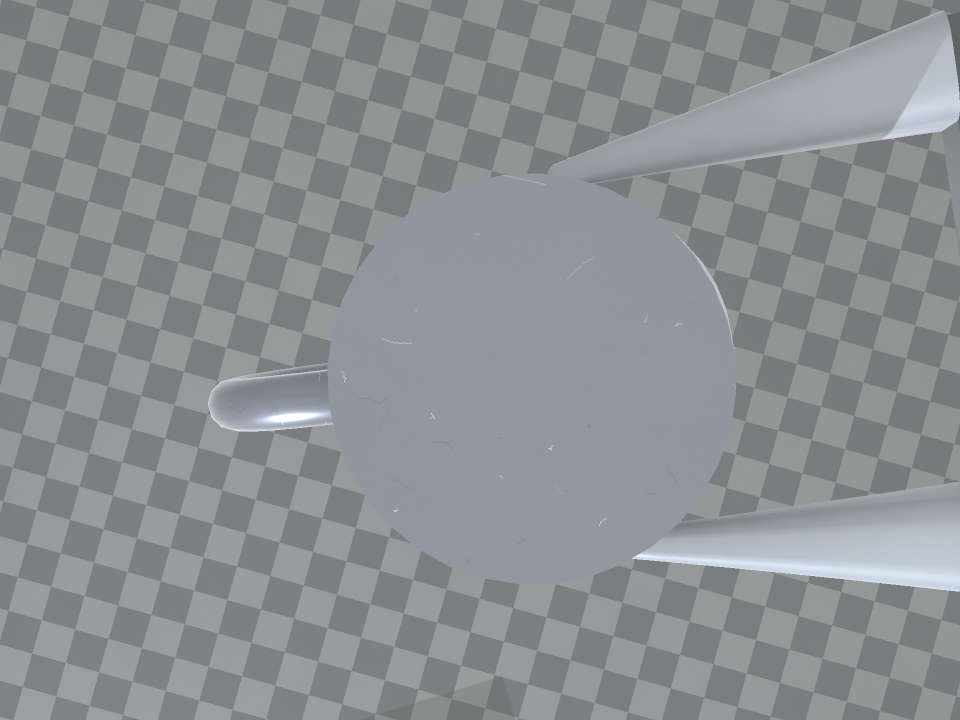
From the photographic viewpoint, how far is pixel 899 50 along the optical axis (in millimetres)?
275

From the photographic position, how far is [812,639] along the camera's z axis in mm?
508

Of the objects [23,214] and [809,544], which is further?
[23,214]

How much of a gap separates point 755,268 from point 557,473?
271 millimetres

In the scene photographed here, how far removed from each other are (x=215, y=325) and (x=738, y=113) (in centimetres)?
26.1

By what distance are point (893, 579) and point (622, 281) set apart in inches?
3.24

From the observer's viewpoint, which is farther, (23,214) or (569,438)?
(23,214)

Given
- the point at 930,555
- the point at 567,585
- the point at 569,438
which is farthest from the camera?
the point at 567,585

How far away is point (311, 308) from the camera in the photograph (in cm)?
50.8

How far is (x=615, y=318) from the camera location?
0.250 metres

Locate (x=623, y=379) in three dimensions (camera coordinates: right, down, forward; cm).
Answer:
(2.3, 0.3, 25.1)

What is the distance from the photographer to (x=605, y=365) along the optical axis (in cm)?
25.1

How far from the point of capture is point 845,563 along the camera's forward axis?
286 millimetres

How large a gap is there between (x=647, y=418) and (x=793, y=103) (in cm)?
7.1

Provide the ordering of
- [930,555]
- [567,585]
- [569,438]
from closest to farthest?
[569,438]
[930,555]
[567,585]

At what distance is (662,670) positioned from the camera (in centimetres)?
50.7

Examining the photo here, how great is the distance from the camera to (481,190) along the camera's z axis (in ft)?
0.829

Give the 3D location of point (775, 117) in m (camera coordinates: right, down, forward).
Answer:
(0.054, -0.044, 0.284)

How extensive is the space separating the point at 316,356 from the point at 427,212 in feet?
0.849

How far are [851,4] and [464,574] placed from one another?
225mm

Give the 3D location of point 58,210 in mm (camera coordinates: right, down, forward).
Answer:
(-138, -49, 508)

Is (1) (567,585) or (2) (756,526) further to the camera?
(1) (567,585)

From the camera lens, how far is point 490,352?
25.4 cm
